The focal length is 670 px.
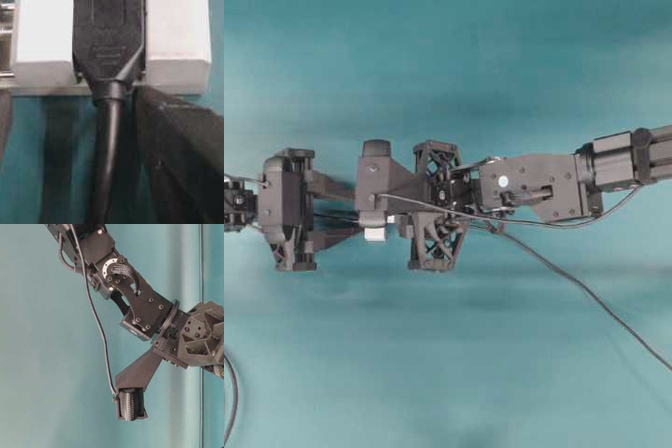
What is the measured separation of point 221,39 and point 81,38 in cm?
4.4

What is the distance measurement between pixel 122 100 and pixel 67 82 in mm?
17

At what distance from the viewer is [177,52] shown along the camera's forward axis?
0.501ft

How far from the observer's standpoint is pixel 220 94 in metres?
0.17

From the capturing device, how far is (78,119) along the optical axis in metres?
0.17

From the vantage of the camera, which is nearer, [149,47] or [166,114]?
[166,114]

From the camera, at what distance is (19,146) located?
0.558 feet

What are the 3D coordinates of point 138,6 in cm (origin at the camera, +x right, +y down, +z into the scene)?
(0.6, -2.5, 15.6)

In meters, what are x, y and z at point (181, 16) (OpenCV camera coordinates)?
(0.016, -0.022, 0.156)

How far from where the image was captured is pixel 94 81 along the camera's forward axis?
151mm

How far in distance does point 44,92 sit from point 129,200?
3.5cm

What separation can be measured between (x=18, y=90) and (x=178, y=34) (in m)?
0.04

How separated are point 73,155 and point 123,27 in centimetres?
3.6

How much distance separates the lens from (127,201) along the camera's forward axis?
164mm

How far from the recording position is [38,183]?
0.17 meters

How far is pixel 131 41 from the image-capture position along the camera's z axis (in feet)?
0.50

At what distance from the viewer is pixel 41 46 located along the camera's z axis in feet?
0.51

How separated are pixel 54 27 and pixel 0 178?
1.62 inches

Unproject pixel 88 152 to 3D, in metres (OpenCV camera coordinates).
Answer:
(-0.006, 0.010, 0.169)

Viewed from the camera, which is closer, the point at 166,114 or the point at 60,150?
the point at 166,114
